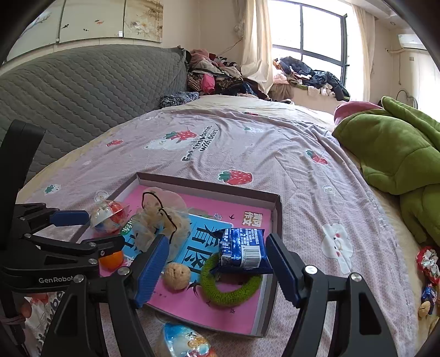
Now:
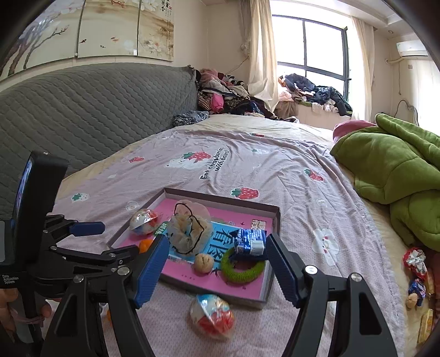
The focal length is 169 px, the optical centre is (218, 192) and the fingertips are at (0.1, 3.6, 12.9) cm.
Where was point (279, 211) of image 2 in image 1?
[279, 201]
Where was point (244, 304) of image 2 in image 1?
[231, 334]
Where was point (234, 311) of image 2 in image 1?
[216, 345]
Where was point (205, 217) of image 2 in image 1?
[180, 210]
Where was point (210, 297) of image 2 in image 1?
[181, 333]
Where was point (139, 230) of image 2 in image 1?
[100, 228]
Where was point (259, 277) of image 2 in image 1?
[254, 297]
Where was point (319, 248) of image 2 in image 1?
[331, 251]
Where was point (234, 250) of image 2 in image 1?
[218, 259]
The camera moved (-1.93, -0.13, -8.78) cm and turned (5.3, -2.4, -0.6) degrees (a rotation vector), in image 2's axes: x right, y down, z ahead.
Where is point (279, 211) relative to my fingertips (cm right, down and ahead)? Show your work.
Same point in image 1: (279, 201)
Lens distortion: too large to triangulate
Estimated depth ≈ 34.2 cm
Right of the camera ≈ 13.0 cm
Down from the camera ≈ 4.1 cm
From the fingertips = (right, down, depth) - fingertips = (13.0, 4.1, 34.2) - (0.1, 3.6, 12.9) = (12.9, 0.5, 21.3) cm
Would closing now pinch that exact spot? no
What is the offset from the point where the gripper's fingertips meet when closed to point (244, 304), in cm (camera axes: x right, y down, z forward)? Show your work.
Same point in image 1: (231, 334)
Lens distortion: too large to triangulate
Estimated depth ≈ 20.0 cm
Right of the camera ≈ 3.6 cm
Down from the camera ≈ 15.9 cm
From the fingertips = (right, down, depth) - fingertips = (3.6, 15.9, 20.0) - (0.1, 3.6, 12.9) = (3.5, 12.3, 7.1) cm
Would closing now pinch that exact spot? no
